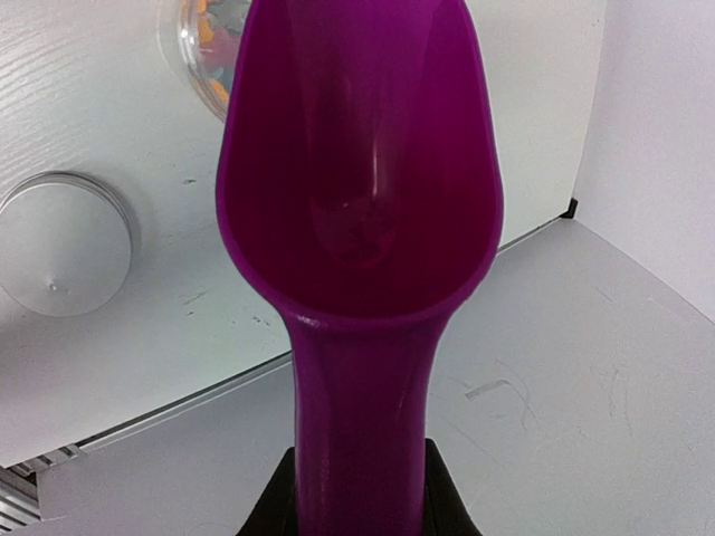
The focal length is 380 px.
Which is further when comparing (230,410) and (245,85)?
(230,410)

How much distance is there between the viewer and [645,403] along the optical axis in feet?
0.92

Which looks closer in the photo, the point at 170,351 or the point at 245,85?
the point at 245,85

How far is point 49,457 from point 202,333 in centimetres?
22.5

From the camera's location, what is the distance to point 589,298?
383 mm

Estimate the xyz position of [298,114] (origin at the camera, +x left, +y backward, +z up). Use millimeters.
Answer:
(14, -100, 43)

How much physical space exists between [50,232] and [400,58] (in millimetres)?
184

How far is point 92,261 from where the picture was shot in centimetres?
17.8

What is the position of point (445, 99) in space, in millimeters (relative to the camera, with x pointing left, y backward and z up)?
(-25, -93, 45)

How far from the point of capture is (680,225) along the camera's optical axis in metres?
0.34

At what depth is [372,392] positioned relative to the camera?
2.41 inches

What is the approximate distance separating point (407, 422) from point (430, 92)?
8.4 centimetres

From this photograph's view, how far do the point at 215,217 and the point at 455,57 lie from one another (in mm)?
169

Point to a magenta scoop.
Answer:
[359,168]

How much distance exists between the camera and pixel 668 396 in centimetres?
27.9

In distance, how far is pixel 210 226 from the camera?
218mm

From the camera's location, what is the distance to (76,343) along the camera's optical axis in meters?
0.20

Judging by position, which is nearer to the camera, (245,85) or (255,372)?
(245,85)
